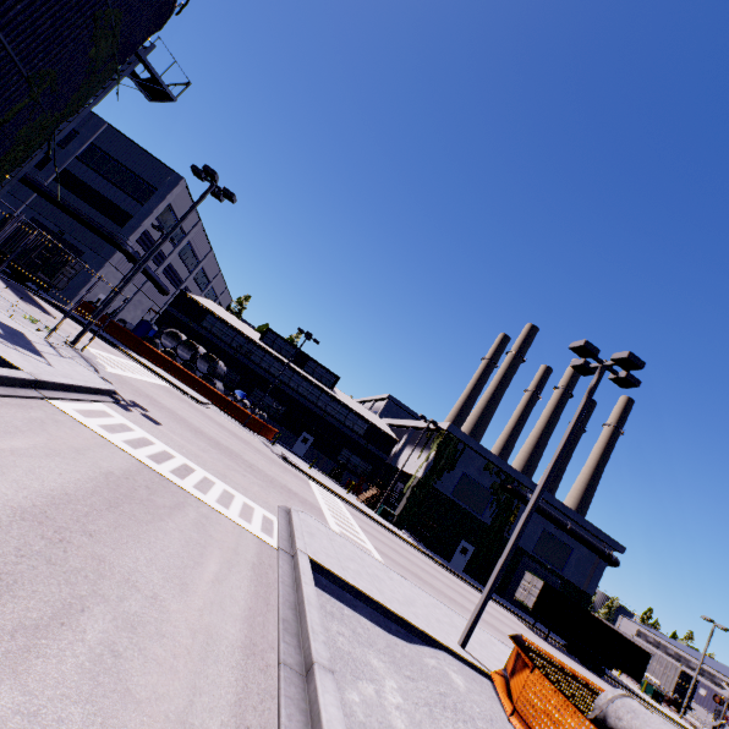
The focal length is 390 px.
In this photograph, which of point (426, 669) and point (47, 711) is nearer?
point (47, 711)

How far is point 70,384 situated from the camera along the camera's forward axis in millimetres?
10418

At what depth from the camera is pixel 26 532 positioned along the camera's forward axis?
4.47 m

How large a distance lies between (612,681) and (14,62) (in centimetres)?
5027

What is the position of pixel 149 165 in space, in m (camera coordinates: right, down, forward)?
(-19.31, -17.85, 34.50)

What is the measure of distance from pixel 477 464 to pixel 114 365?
3163cm

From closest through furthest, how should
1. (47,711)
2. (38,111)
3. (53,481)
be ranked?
(47,711)
(53,481)
(38,111)

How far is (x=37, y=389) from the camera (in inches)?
354

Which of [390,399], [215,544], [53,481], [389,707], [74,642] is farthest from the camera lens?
[390,399]

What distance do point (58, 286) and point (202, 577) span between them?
25.5 metres

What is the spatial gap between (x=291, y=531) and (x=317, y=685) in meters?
6.82

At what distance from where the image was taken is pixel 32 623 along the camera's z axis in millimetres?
3461

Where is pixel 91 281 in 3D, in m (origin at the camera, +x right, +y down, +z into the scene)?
(-23.03, -6.94, 32.29)

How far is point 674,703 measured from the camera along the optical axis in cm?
4200

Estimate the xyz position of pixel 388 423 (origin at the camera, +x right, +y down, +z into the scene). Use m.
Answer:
(3.35, 8.50, 56.22)

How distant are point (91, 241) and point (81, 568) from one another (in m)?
36.9

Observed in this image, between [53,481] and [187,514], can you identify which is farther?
[187,514]

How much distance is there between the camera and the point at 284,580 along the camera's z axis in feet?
26.0

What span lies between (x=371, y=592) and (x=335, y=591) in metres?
0.94

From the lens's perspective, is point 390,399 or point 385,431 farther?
point 390,399

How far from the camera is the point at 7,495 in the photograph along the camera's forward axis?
4.87 m

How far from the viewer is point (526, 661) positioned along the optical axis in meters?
9.24

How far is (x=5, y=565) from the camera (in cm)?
385
